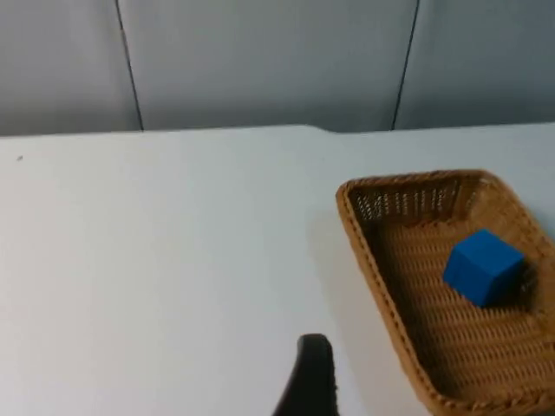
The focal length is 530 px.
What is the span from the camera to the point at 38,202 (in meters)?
0.679

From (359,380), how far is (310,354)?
1.361 feet

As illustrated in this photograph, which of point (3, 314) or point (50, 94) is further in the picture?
point (50, 94)

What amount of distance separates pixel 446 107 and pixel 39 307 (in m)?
0.665

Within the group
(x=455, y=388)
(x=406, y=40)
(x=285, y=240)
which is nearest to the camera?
(x=455, y=388)

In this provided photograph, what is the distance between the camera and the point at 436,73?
0.825m

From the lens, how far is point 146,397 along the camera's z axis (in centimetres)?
47.7

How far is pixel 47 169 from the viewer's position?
28.81 inches

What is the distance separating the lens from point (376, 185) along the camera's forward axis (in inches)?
24.26

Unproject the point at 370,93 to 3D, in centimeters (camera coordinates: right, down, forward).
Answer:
(14.1, -19.6, 83.9)

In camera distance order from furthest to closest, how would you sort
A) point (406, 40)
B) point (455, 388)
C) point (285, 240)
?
point (406, 40)
point (285, 240)
point (455, 388)

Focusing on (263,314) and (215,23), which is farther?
(215,23)

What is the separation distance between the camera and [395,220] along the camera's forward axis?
64.1 cm

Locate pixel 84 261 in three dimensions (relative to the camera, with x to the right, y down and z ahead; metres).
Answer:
(-0.221, 0.049, 0.603)

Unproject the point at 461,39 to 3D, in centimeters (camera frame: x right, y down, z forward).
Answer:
(26.6, -26.2, 78.9)

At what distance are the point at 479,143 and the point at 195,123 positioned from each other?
437mm

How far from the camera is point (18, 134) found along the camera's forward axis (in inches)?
32.99

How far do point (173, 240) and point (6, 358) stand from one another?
209 millimetres

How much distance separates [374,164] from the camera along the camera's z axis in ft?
2.461

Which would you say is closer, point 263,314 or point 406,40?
point 263,314

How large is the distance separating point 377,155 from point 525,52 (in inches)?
11.27

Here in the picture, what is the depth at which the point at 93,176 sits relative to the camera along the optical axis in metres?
0.721

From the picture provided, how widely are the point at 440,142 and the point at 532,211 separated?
0.577 feet
